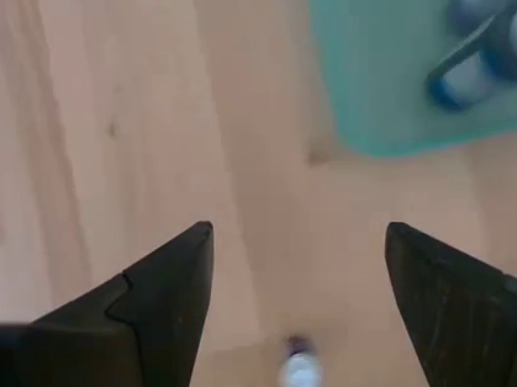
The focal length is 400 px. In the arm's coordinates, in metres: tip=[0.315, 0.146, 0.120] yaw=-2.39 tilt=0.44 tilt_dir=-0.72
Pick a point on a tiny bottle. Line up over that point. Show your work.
Tiny bottle: pixel (299, 374)
Going straight down, the gripper lands at: (296, 225)
Error right in the picture ≈ 0.000 m
Error up in the picture ≈ -0.074 m
Picture right, in the arm's axes = (cos(yaw), sin(yaw)) = (cos(-2.39), sin(-2.39)) = (-0.731, -0.683)
Picture up, in the arm's axes = (-sin(yaw), cos(yaw)) = (0.683, -0.731)
Move = error right × picture right + error up × picture up = 0.000 × (-0.731, -0.683) + (-0.074) × (0.683, -0.731) = (-0.051, 0.054) m
New position = tip + move = (0.315, 0.146) + (-0.051, 0.054) = (0.264, 0.200) m
Length of the move = √((-0.051)² + 0.054²) = 0.074 m
Lined up to begin with (within 0.02 m)? 0.074 ≥ 0.02, so no
